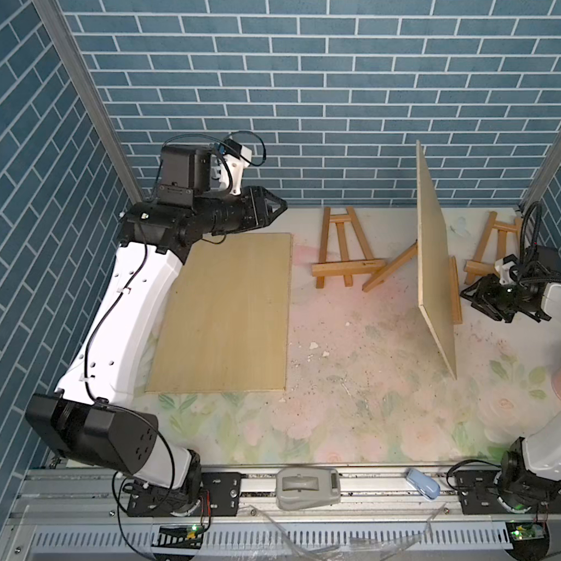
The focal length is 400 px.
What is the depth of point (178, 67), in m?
0.935
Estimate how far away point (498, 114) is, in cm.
102.8
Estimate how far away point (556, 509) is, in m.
0.738
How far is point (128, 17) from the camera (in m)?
0.848
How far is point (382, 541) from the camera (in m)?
0.714
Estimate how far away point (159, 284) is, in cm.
47.6
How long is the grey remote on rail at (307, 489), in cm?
11.6
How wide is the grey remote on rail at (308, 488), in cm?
7.7
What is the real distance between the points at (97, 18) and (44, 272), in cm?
54.0
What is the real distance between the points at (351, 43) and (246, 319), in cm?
67.8
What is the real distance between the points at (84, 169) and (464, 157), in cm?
98.8
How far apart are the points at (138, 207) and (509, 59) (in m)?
0.865
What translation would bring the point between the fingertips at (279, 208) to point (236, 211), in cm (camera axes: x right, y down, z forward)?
-5.6, 1.4, -10.2
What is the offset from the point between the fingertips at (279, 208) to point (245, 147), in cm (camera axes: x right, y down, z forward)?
-5.0, -9.5, -5.6
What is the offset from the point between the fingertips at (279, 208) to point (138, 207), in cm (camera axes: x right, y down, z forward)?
-15.4, 1.7, -21.6
